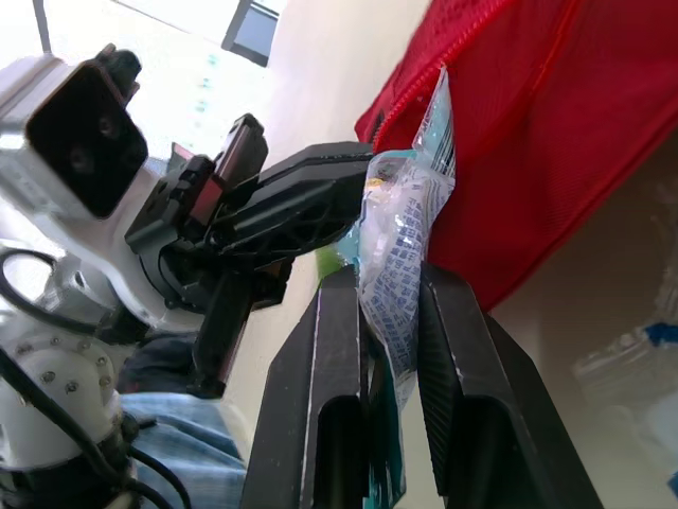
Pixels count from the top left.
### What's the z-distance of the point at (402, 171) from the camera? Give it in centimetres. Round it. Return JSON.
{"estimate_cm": 9}

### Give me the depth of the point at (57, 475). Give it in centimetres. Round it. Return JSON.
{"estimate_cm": 22}

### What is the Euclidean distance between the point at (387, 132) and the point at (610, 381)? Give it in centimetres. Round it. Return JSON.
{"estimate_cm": 9}

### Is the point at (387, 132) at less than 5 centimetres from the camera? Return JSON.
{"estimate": false}

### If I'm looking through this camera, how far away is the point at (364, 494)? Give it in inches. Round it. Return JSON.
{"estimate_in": 3}

